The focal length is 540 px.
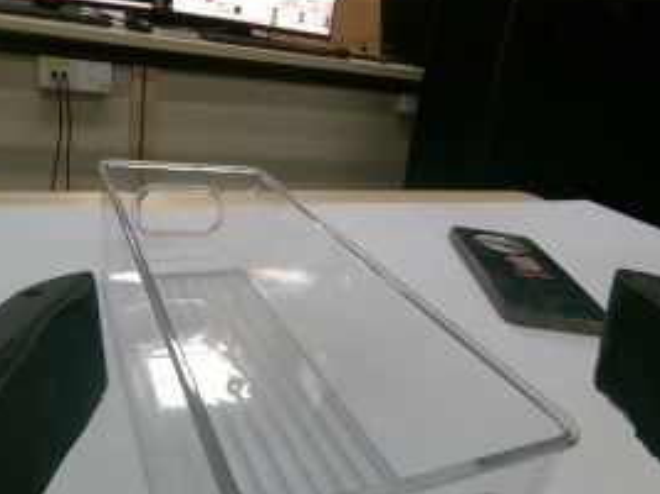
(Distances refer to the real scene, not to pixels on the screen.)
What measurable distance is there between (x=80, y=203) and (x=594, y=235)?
1.732 ft

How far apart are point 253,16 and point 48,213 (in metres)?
1.616

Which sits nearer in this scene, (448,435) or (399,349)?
(448,435)

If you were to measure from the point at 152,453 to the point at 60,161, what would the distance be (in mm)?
1395

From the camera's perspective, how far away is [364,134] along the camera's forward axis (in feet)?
6.297

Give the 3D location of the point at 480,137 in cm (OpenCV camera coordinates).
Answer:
(45.1, -33.1, 165.2)

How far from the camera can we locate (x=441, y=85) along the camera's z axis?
5.002 ft

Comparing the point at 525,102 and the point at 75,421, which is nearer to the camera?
the point at 75,421

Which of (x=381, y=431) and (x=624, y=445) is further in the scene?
(x=624, y=445)

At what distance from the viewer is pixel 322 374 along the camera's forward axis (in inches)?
10.62

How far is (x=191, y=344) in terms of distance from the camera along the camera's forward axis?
10.79 inches

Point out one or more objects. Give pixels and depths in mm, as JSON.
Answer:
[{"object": "phone", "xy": [525, 280], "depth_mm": 413}, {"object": "bin", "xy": [292, 359], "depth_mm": 277}]

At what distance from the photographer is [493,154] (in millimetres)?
1661

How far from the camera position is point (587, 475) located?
0.241 meters

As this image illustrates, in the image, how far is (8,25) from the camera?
99.8cm

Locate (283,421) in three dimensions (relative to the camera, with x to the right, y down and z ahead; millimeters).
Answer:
(-21, 77, 234)

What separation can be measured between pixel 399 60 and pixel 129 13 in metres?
1.115

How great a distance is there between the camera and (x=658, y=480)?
24.8 cm
